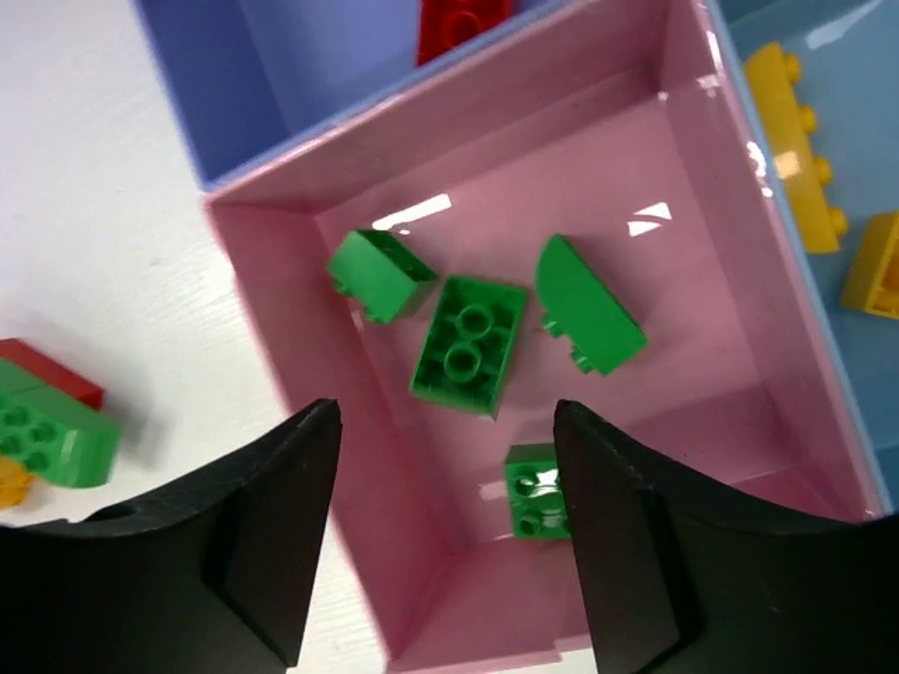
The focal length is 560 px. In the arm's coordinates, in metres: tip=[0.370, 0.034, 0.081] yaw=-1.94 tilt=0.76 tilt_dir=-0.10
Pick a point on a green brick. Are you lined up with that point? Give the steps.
Green brick: at (467, 354)
Going straight down, the gripper lands at: (483, 373)
Offset right in the picture ≈ -0.007 m
Offset up in the picture ≈ 0.006 m
Picture right, in the arm's axes = (cos(yaw), sin(yaw)) = (cos(-1.94), sin(-1.94)) = (-0.361, -0.933)
Picture up, in the arm's axes = (-sin(yaw), cos(yaw)) = (0.933, -0.361)
Move = offset right × picture right + offset up × picture up = -0.007 × (-0.361, -0.933) + 0.006 × (0.933, -0.361) = (0.008, 0.004) m
Target = tip + move = (0.370, 0.034) + (0.008, 0.004) = (0.378, 0.038) m
Length of the move = √(0.008² + 0.004²) = 0.009 m
Lined up (within 0.02 m)? 0.009 < 0.02, so yes
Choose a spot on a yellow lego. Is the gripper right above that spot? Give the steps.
Yellow lego: at (773, 70)
Going straight down, the gripper lands at: (483, 373)
Offset right in the picture ≈ 0.087 m
Offset up in the picture ≈ 0.094 m
Picture right, in the arm's axes = (cos(yaw), sin(yaw)) = (cos(-1.94), sin(-1.94)) = (-0.361, -0.933)
Picture up, in the arm's axes = (-sin(yaw), cos(yaw)) = (0.933, -0.361)
Move = offset right × picture right + offset up × picture up = 0.087 × (-0.361, -0.933) + 0.094 × (0.933, -0.361) = (0.056, -0.115) m
Target = tip + move = (0.370, 0.034) + (0.056, -0.115) = (0.426, -0.081) m
Length of the move = √(0.056² + (-0.115)²) = 0.128 m
Lined up (within 0.02 m)? 0.128 ≥ 0.02, so no
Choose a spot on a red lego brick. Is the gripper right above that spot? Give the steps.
Red lego brick: at (451, 21)
Going straight down, the gripper lands at: (483, 373)
Offset right in the picture ≈ -0.011 m
Offset up in the picture ≈ 0.122 m
Picture right, in the arm's axes = (cos(yaw), sin(yaw)) = (cos(-1.94), sin(-1.94)) = (-0.361, -0.933)
Picture up, in the arm's axes = (-sin(yaw), cos(yaw)) = (0.933, -0.361)
Move = offset right × picture right + offset up × picture up = -0.011 × (-0.361, -0.933) + 0.122 × (0.933, -0.361) = (0.118, -0.034) m
Target = tip + move = (0.370, 0.034) + (0.118, -0.034) = (0.488, 0.000) m
Length of the move = √(0.118² + (-0.034)²) = 0.123 m
Lined up (within 0.02 m)? 0.123 ≥ 0.02, so no
